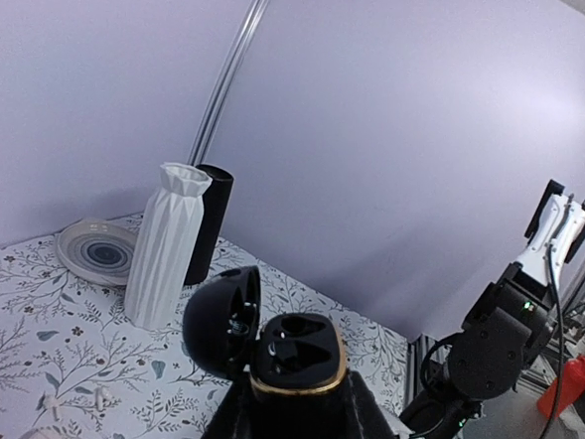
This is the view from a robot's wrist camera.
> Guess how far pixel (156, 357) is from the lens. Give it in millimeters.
416
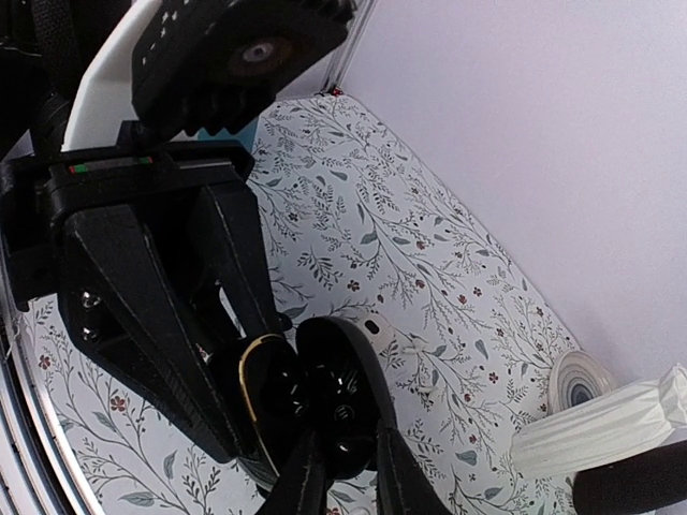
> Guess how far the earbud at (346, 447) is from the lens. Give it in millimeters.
86
